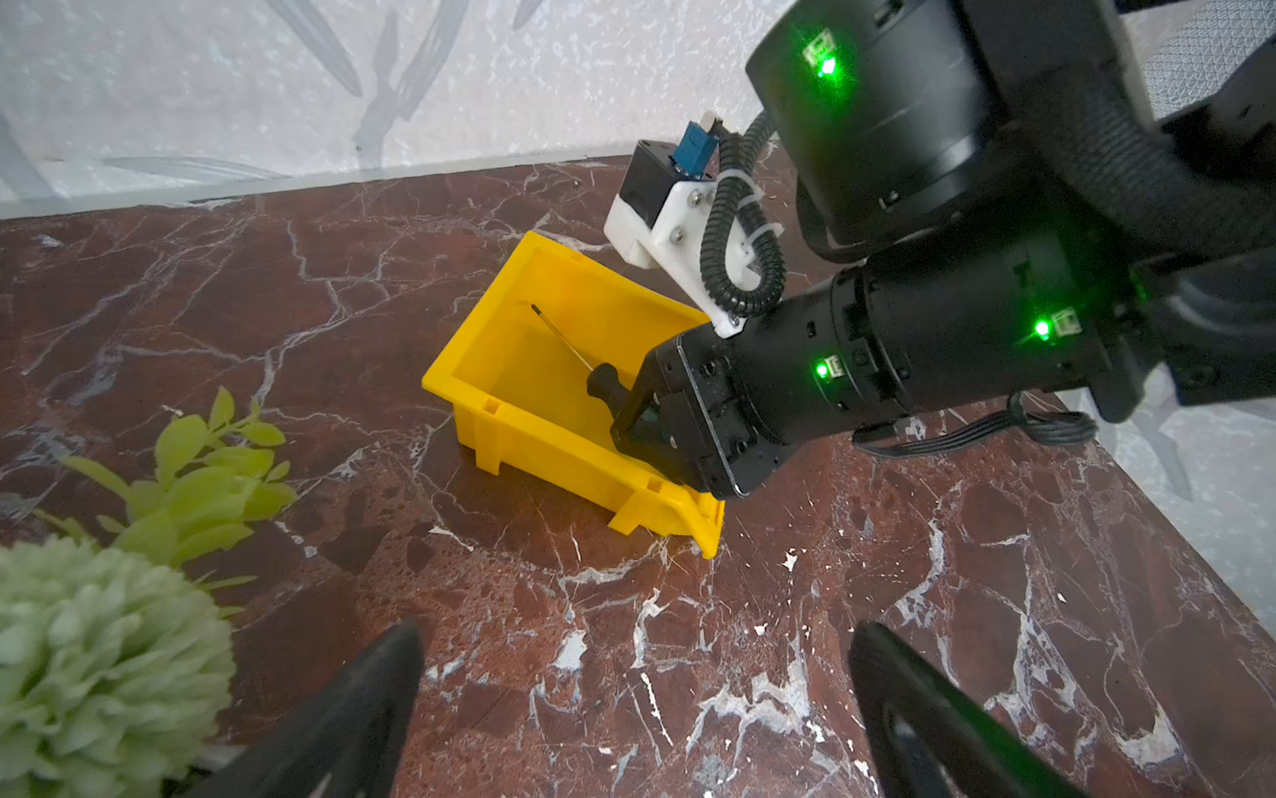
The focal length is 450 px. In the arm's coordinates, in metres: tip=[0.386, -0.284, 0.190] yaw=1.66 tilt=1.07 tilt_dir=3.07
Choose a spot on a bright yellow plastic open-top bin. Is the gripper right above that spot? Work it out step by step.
Bright yellow plastic open-top bin: pixel (507, 372)
Going straight down, the gripper lands at: (546, 683)
Offset right in the picture ≈ -0.046 m
Offset up in the picture ≈ 0.174 m
Picture right, in the arm's axes = (cos(yaw), sin(yaw)) = (cos(1.66), sin(1.66)) = (-0.089, 0.996)
Picture up, in the arm's axes = (-sin(yaw), cos(yaw)) = (-0.996, -0.089)
Move = offset right * picture right + offset up * picture up = -0.046 * (-0.089, 0.996) + 0.174 * (-0.996, -0.089) = (-0.169, -0.061) m
Target = tip + move = (0.386, -0.284) + (-0.169, -0.061) = (0.217, -0.345) m
Length of the move = sqrt((-0.169)^2 + (-0.061)^2) = 0.180 m
Lined up (within 0.02 m)? 0.180 >= 0.02, so no
